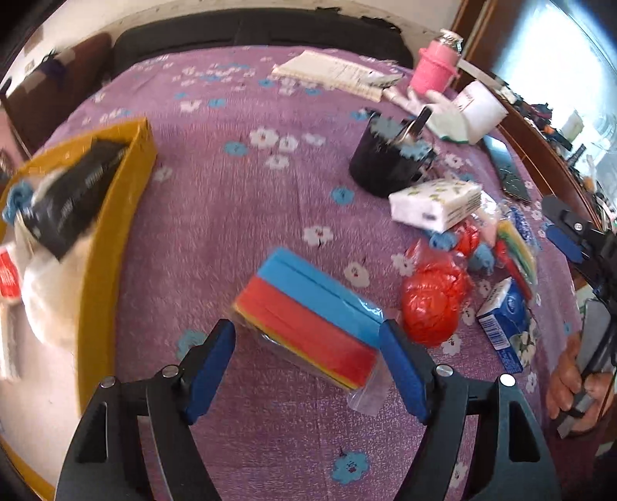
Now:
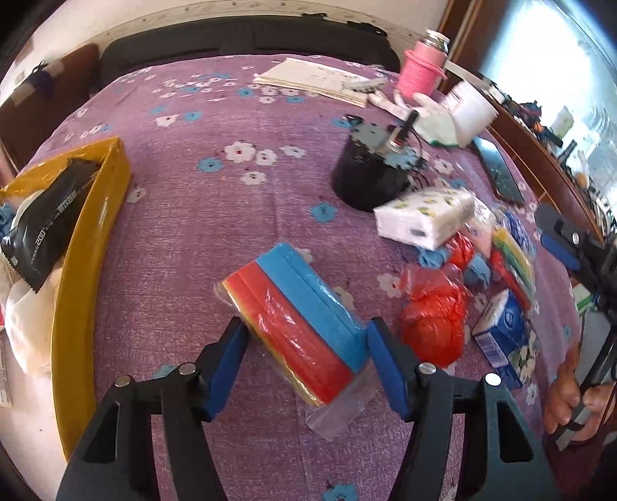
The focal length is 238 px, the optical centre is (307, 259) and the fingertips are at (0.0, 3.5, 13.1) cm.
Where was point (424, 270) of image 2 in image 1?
[433, 253]
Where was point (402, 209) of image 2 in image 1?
[414, 196]
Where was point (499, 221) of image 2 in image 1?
[504, 214]
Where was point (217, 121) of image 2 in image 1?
[240, 109]
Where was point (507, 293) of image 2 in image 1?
[510, 281]
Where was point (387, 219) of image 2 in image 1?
[400, 205]
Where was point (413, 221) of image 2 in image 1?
[424, 206]
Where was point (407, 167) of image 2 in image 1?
[420, 159]
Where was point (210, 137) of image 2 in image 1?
[234, 123]
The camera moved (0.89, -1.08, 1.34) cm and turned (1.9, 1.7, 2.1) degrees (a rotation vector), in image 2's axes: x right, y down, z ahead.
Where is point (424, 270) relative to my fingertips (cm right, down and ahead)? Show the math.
In image 1: (433, 253)
Lens distortion: too large to triangulate
Estimated depth: about 13.7 cm
Right of the camera: about 7.4 cm
Down from the camera: about 0.7 cm
From the fingertips = (right, down, depth) - fingertips = (7.4, 0.7, 13.7) - (0.0, 3.5, 13.1) = (7.4, -2.8, 0.6) cm
Between the fingers? no
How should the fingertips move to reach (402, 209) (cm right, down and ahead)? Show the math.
In image 1: (414, 196)
Lens distortion: too large to triangulate
Estimated depth: about 14.9 cm
Right of the camera: about 6.4 cm
Down from the camera: about -3.3 cm
From the fingertips = (right, down, depth) - fingertips = (6.4, -3.3, 14.9) - (0.0, 3.5, 13.1) = (6.4, -6.8, 1.8) cm
Between the fingers? no
